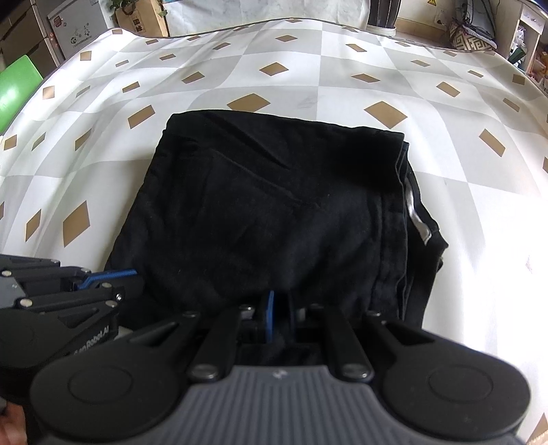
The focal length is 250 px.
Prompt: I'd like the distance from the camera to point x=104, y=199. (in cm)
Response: It's about 23.3 cm away.

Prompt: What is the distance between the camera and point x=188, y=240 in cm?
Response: About 18.2 cm from the camera.

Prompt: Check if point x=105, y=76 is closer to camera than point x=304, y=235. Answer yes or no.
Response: No

